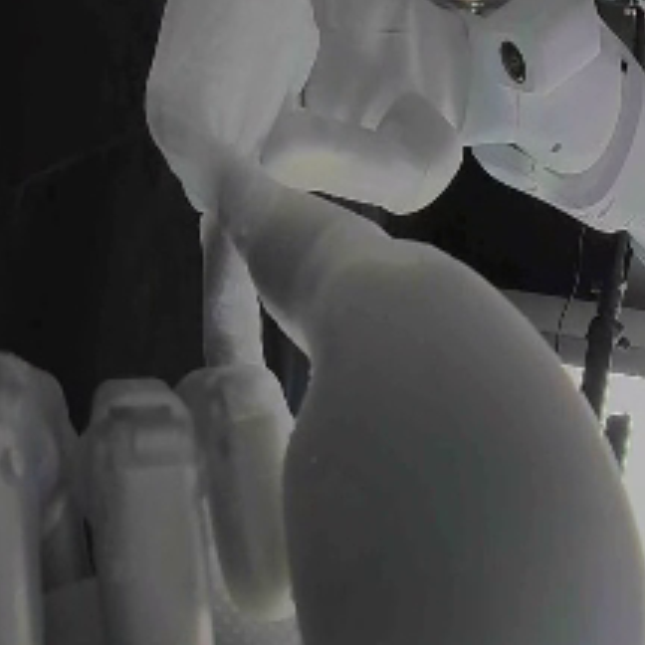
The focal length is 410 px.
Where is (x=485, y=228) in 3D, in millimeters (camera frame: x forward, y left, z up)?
(2705, -1157, 539)

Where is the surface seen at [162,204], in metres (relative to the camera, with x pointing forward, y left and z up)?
(0.741, 0.312, 0.188)

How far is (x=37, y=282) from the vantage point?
0.491m

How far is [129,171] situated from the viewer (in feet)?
2.110

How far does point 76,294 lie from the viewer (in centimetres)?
56.4

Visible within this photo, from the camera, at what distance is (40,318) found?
1.646 ft

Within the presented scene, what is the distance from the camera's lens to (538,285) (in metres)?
2.616

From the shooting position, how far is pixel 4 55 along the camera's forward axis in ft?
1.238

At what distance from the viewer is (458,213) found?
9.070ft

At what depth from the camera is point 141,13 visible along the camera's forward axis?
0.593m

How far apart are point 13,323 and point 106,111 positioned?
0.309 metres

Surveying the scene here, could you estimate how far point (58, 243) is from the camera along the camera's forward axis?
519mm

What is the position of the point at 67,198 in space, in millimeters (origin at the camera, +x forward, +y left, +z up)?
(523, 384, 154)

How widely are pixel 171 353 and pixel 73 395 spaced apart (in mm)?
274

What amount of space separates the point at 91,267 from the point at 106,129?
185 mm
